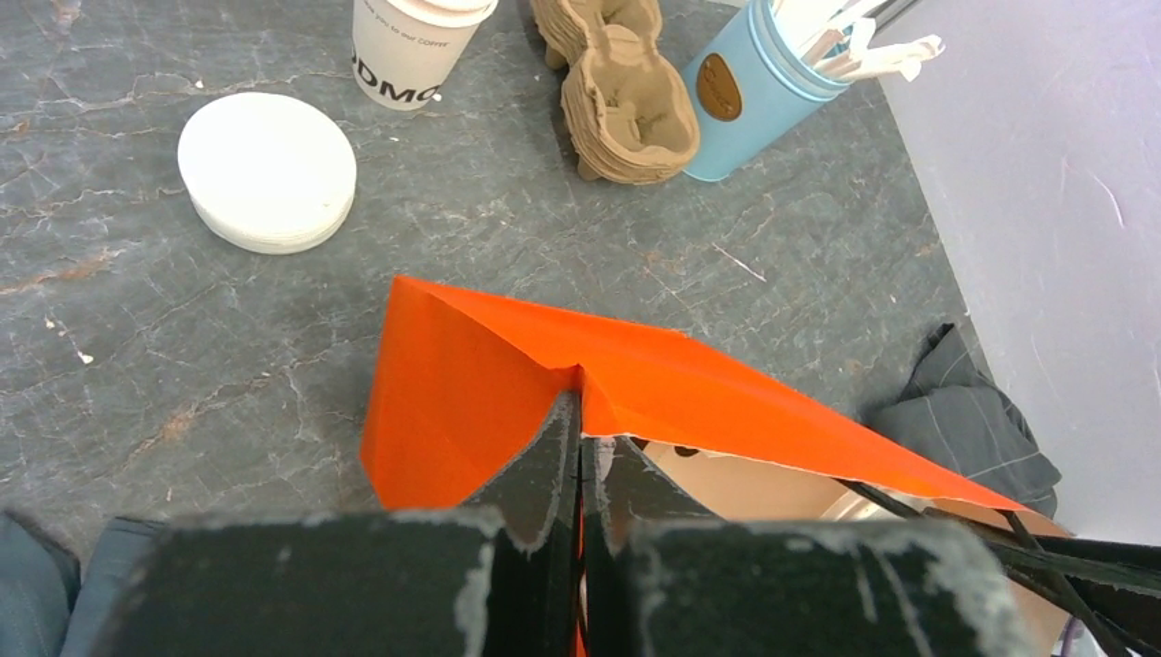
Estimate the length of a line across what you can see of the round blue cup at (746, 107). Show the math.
Real size ≈ 9.7 cm
Edges: (698, 56), (776, 138)
Apparent size = √((776 − 698)² + (138 − 56)²) = 113 px
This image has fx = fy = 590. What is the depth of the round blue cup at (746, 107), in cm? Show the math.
Depth = focal length × real size / apparent size = 590 × 9.7 / 113 = 50.6 cm
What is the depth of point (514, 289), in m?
0.45
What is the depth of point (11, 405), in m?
0.29
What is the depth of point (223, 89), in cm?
38.5
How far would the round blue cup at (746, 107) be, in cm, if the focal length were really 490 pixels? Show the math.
Depth = focal length × real size / apparent size = 490 × 9.7 / 113 = 42.1 cm
